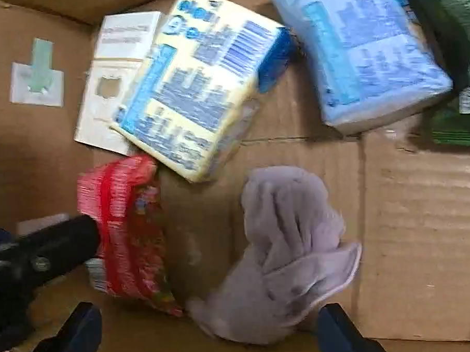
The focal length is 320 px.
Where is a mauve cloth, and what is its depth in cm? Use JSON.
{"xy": [283, 253], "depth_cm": 15.3}
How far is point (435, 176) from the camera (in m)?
0.143
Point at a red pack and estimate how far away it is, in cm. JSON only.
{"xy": [133, 232], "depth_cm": 20.2}
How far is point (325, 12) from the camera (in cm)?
12.0
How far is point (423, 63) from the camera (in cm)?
10.8
